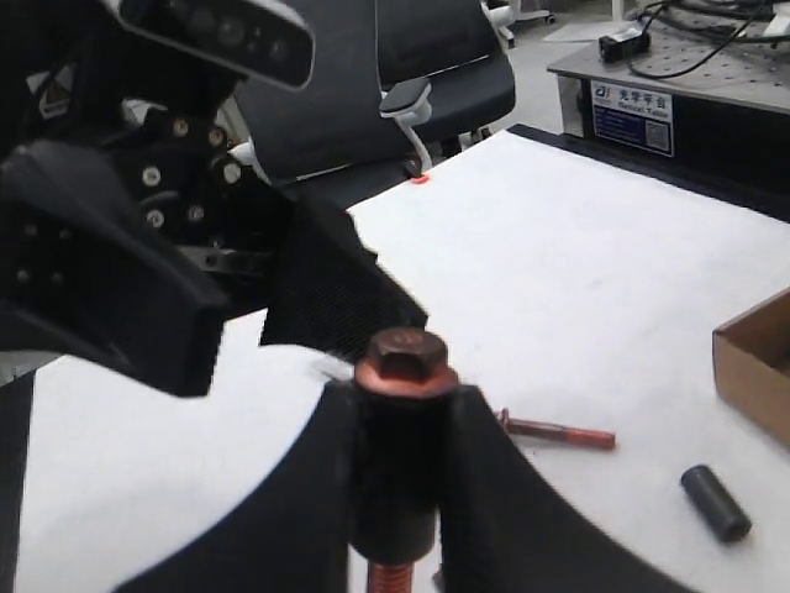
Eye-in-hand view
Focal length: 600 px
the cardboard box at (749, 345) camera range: 0.352 m
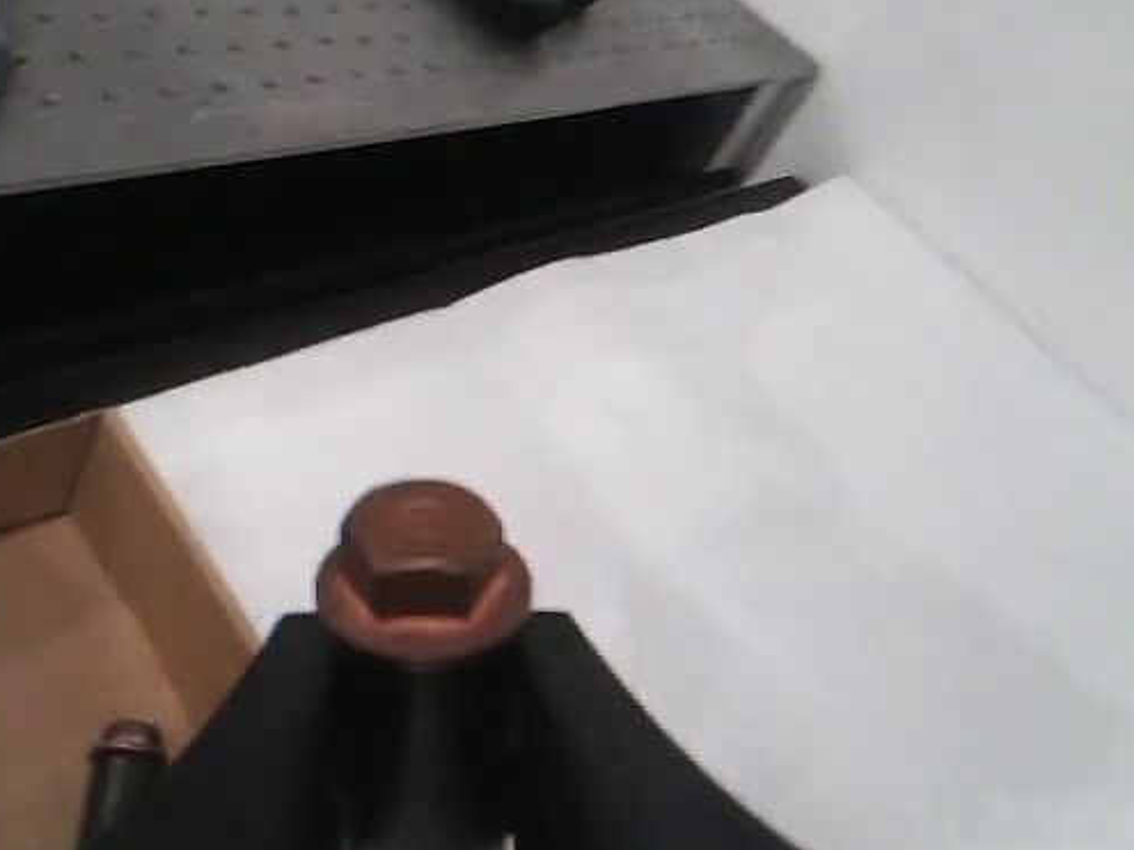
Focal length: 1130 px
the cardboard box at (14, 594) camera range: 0.358 m
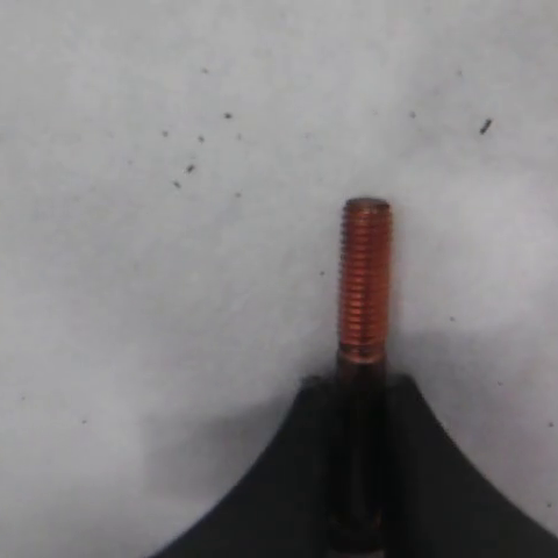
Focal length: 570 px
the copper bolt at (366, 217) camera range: 0.100 m
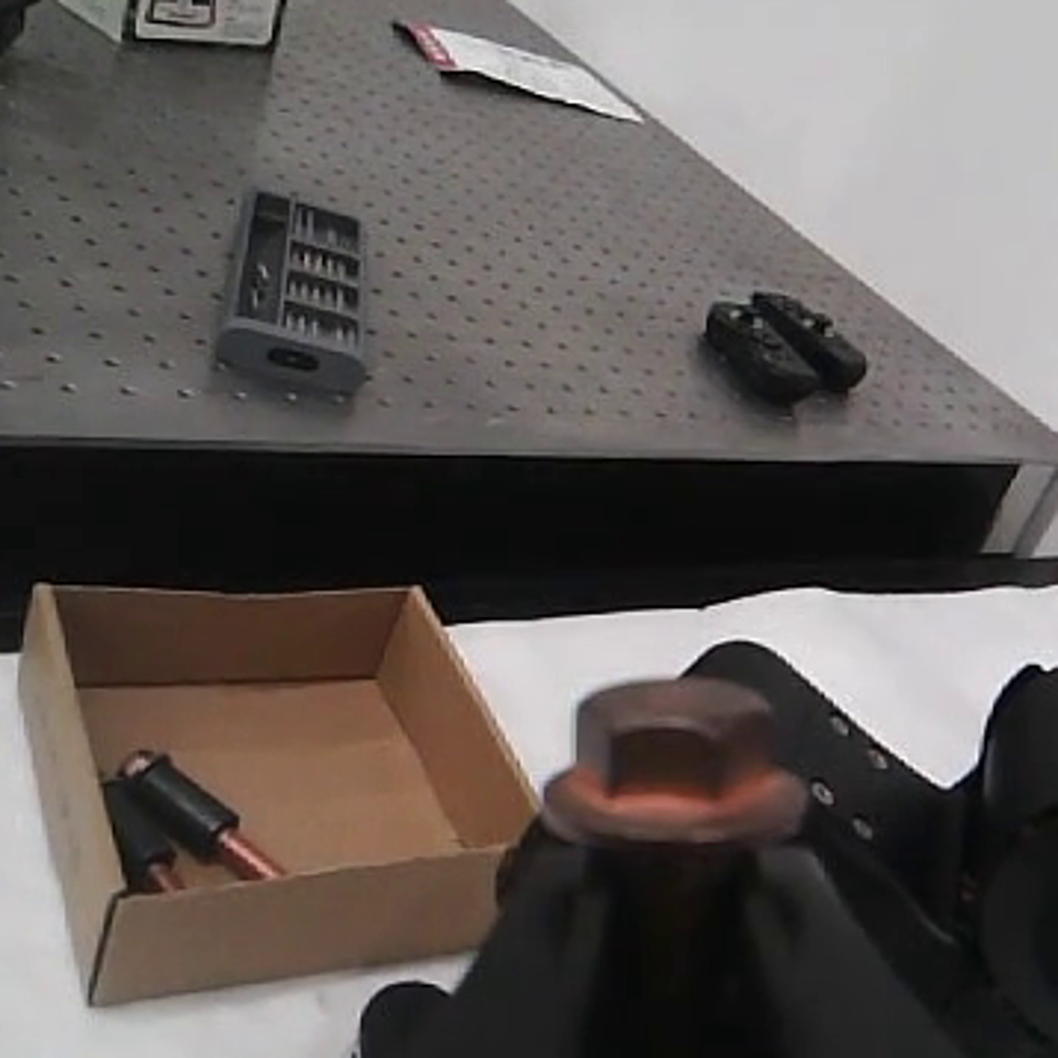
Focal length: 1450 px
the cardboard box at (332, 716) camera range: 0.594 m
